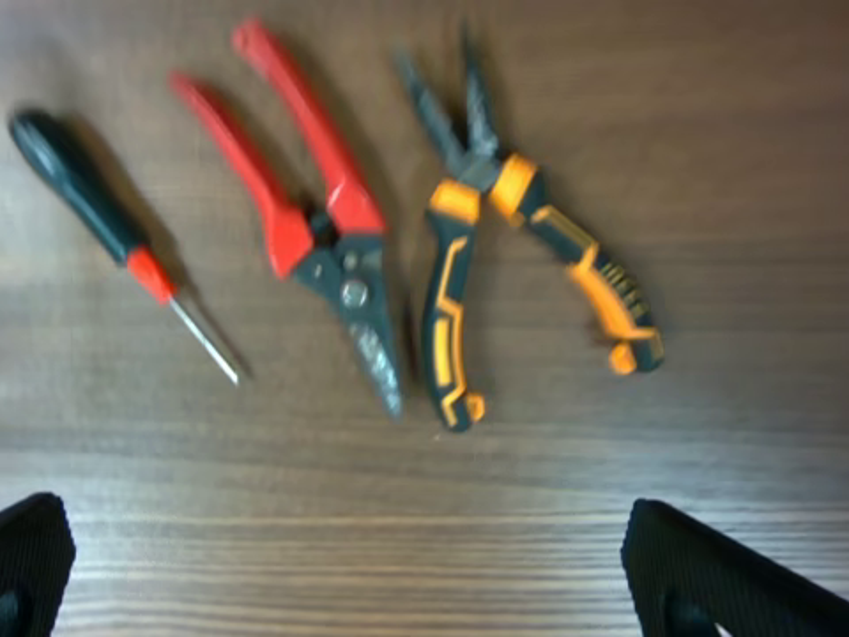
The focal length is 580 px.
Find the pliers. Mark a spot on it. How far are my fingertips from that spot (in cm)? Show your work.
Where the fingertips would meet: at (347, 527), depth: about 9.5 cm
Pliers: at (324, 245), depth: about 24.1 cm
Forward = object depth - fingertip depth = 24.1 - 9.5 = 14.6 cm
Right of the fingertips: about -1.0 cm
Down from the fingertips: about -6.5 cm
Total distance = sqrt(forward^2 + right^2 + down^2) = sqrt(14.6^2 + (-1.0)^2 + (-6.5)^2) = 16.0 cm
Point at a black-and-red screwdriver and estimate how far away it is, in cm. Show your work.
Location: (48, 144)
Opposite edges: (20, 110), (238, 382)
Size in the image = sqrt((238 - 20)^2 + (382 - 110)^2) = 349 px
Physical size: about 14.6 cm
Distance = focal length * physical size / size in the image = 580 * 14.6 / 349 = 24.3 cm
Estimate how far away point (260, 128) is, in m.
0.244
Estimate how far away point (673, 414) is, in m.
0.250
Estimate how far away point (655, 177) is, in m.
0.234
